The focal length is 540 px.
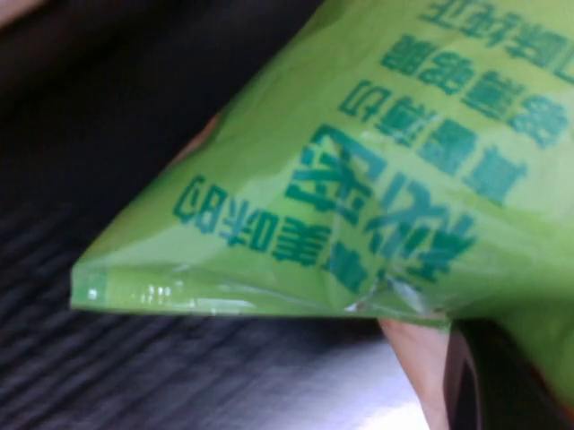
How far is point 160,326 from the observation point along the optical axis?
5.71 inches

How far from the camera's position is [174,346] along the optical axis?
0.479 ft

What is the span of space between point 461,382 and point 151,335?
0.080 metres

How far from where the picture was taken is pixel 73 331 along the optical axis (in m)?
0.141

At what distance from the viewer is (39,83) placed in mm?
137

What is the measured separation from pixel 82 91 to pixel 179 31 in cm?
3.0

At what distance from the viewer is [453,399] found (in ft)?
0.358

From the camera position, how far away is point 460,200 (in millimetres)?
76

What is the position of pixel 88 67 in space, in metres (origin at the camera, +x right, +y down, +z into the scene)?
(-0.050, -0.040, 0.140)

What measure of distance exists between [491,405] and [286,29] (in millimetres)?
113

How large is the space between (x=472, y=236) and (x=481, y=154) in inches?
0.45

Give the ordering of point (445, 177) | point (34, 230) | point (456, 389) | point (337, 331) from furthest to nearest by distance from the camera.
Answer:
1. point (337, 331)
2. point (34, 230)
3. point (456, 389)
4. point (445, 177)

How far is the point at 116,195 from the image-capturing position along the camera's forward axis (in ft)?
0.469

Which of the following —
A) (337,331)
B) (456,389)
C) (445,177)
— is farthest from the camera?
(337,331)

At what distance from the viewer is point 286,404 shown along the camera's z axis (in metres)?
0.156

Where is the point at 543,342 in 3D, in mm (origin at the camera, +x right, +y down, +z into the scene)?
(42, 19, 88)

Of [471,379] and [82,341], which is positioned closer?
[471,379]

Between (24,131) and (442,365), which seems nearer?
(442,365)

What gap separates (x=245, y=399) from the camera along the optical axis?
0.152 metres

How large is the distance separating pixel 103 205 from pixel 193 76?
1.65 inches

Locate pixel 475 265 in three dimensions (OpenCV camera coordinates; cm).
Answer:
(2.8, 0.6, 7.9)

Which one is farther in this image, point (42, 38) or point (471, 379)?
point (42, 38)

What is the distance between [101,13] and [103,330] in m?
0.082
